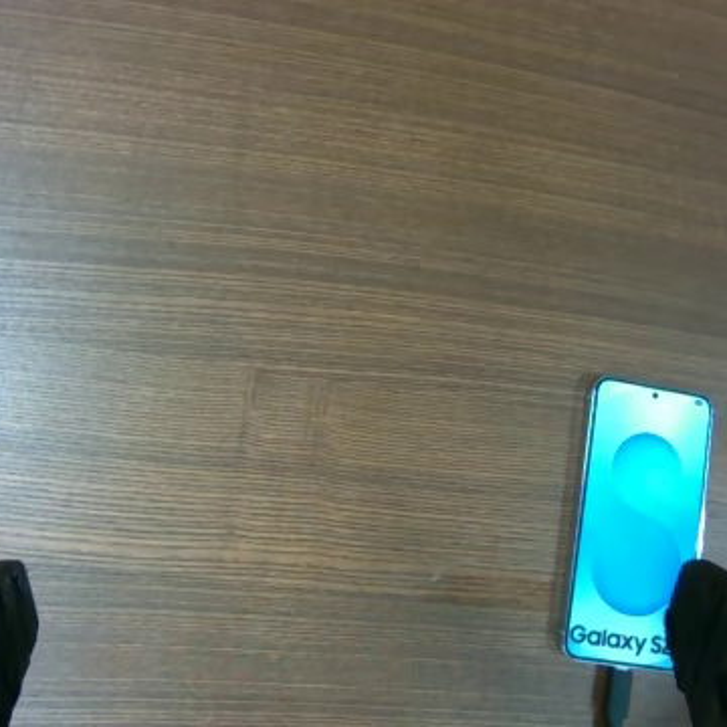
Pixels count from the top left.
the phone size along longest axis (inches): 5.7
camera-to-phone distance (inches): 13.6
